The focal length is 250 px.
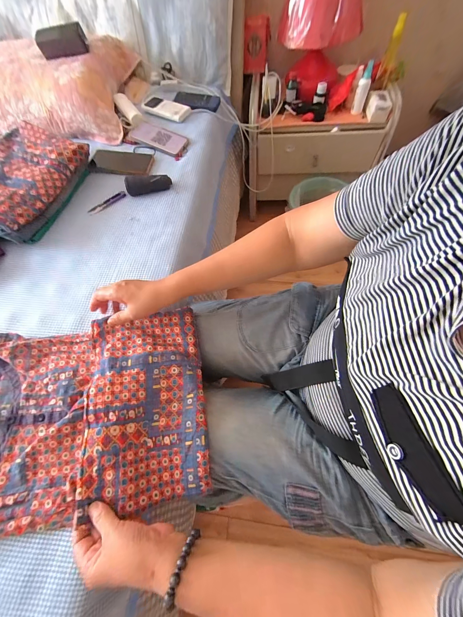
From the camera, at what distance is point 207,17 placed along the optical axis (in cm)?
75.6

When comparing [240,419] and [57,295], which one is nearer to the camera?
[240,419]

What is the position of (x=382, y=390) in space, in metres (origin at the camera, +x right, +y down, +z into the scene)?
(0.142, 0.077, 0.230)

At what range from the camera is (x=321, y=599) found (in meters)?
0.22

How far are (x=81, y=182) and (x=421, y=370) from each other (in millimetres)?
805

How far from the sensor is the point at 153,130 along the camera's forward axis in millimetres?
718

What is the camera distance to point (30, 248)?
55.0 centimetres

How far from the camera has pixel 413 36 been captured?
871 mm

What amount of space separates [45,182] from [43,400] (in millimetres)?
479

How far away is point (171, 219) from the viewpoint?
1.934 ft

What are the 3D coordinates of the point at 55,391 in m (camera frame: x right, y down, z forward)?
(-0.276, 0.131, 0.384)

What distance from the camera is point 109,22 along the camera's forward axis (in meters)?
0.78

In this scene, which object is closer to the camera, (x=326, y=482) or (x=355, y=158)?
(x=326, y=482)

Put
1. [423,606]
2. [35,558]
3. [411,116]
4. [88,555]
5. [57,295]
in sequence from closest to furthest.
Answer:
1. [423,606]
2. [88,555]
3. [35,558]
4. [57,295]
5. [411,116]

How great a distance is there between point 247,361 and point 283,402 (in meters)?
0.10

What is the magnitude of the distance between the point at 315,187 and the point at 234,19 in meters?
0.60

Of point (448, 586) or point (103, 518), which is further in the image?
point (103, 518)

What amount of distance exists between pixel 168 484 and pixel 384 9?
4.735 ft

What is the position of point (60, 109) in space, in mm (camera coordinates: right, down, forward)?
(-477, -557, 686)

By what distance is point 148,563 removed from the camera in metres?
0.25

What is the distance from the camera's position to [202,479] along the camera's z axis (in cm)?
34.8

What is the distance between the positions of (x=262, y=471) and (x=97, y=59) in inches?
44.79

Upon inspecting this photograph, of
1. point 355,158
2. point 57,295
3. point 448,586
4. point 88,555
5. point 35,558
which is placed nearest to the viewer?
point 448,586
